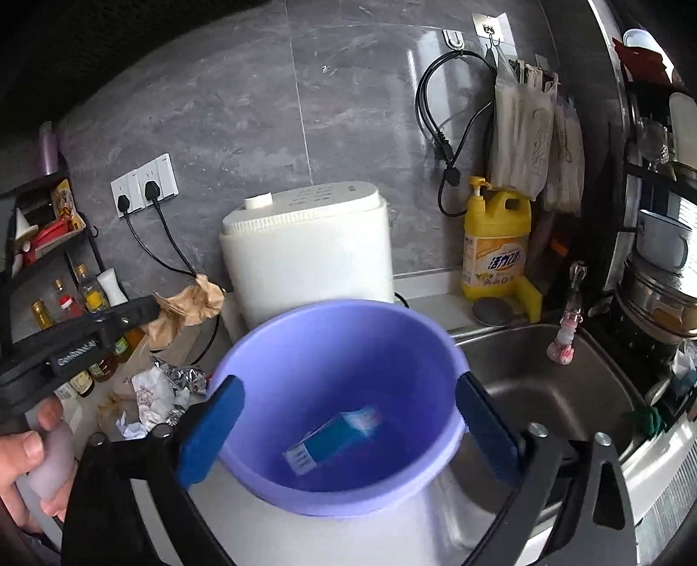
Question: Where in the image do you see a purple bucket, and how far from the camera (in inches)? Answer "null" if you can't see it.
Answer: [261, 348], 9.4 inches

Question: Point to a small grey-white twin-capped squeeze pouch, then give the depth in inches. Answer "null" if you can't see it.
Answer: null

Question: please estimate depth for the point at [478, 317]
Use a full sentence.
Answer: As far as I can tell, the point at [478, 317] is 17.7 inches from the camera.

